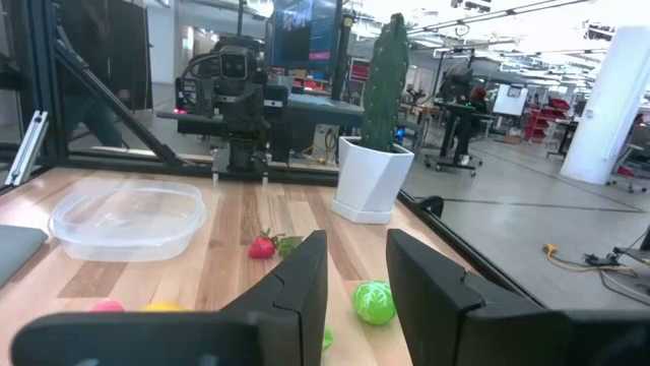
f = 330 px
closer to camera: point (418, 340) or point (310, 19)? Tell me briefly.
Looking at point (418, 340) and point (310, 19), the camera sits closer to point (418, 340).

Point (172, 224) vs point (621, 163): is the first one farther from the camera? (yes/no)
No

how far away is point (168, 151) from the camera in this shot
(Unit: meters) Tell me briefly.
Point (168, 151) is at a depth of 0.691 metres.

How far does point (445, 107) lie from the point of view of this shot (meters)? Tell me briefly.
The estimated depth of point (445, 107) from the camera is 4.960 metres.

